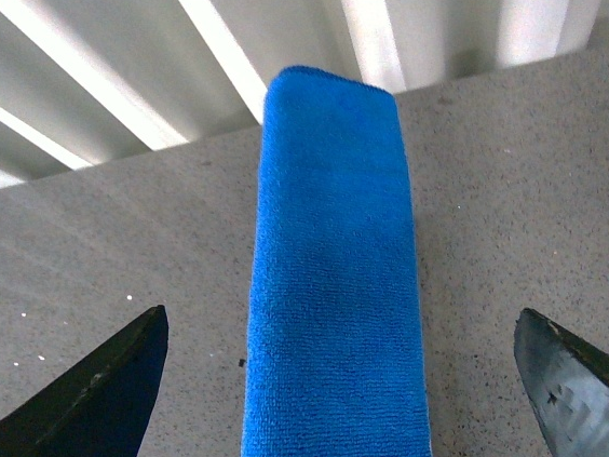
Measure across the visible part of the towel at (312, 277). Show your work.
Real size: about 10.0 cm
Edges: (253, 277), (416, 277)
Size in pixels = 416 - 253 = 163 px
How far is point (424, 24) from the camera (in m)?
0.404
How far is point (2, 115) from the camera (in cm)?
50.3
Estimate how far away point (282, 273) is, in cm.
24.2
